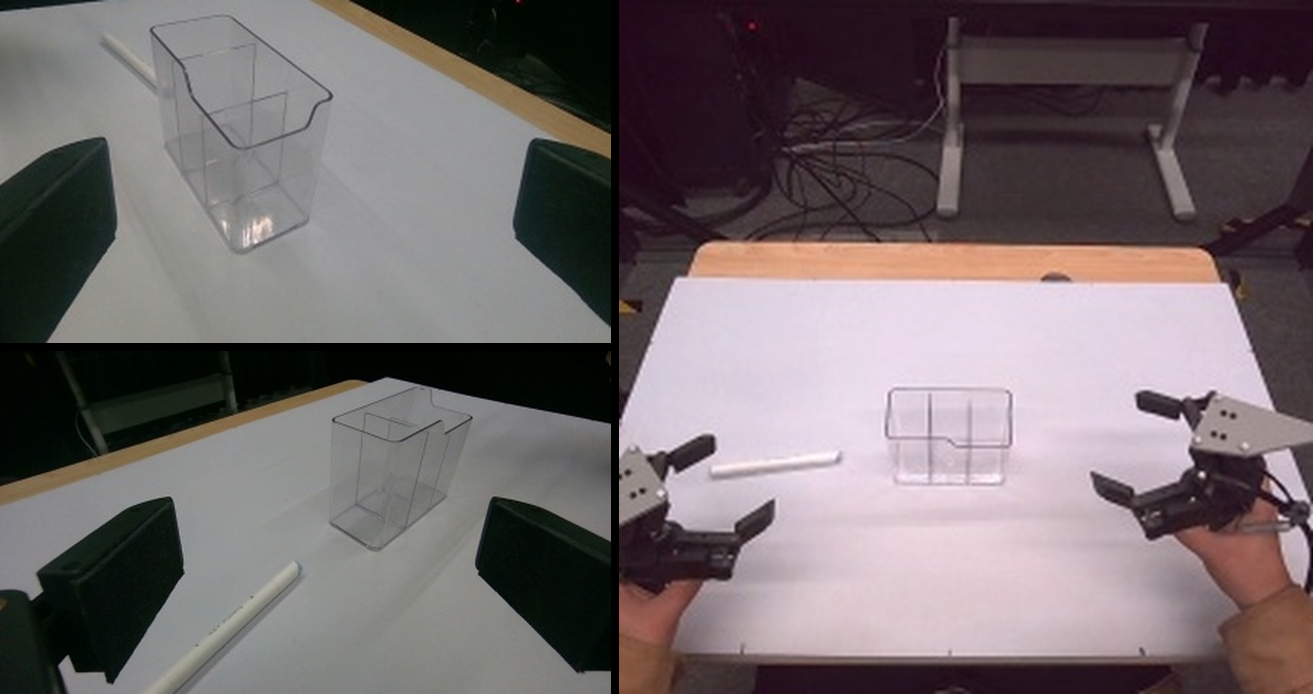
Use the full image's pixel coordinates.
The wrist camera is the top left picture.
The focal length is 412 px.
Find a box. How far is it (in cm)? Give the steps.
Position in the image: (242, 128)
Opposite edges: (234, 20), (266, 242)
Apparent span = √((266 - 234)² + (242 - 20)²) = 224 px
True span ≈ 15.7 cm
Depth = focal length × true span / apparent span = 412 × 15.7 / 224 = 28.9 cm
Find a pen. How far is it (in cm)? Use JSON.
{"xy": [131, 57], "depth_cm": 42.6}
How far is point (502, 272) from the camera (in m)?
0.261
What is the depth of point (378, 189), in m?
0.314
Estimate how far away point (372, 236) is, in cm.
27.7
